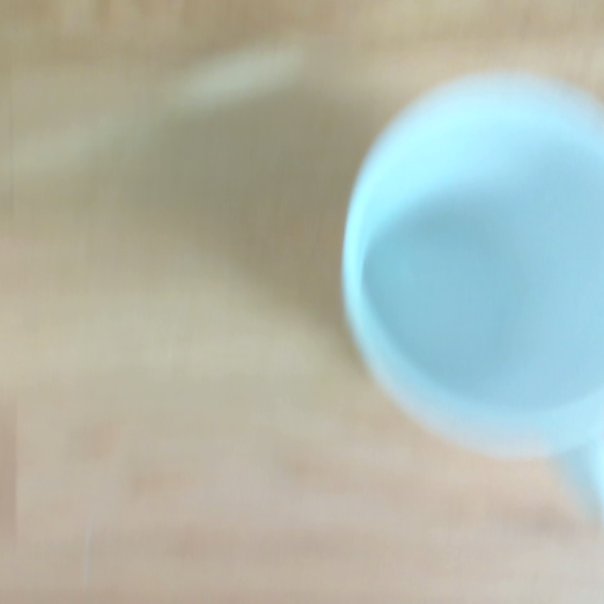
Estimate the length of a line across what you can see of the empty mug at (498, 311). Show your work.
Physical span ≈ 13.8 cm
Endpoints: (473, 447), (541, 82)
Span in pixels = √((541 − 473)² + (447 − 82)²) = 371 px
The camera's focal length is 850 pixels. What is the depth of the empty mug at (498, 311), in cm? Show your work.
Depth = focal length × physical span ÷ span in pixels = 850 × 13.8 ÷ 371 = 31.6 cm
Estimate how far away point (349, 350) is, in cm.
30.5
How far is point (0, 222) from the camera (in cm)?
30.9
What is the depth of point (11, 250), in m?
0.307
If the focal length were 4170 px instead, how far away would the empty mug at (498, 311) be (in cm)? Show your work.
Depth = focal length × physical span ÷ span in pixels = 4170 × 13.8 ÷ 371 = 155.1 cm
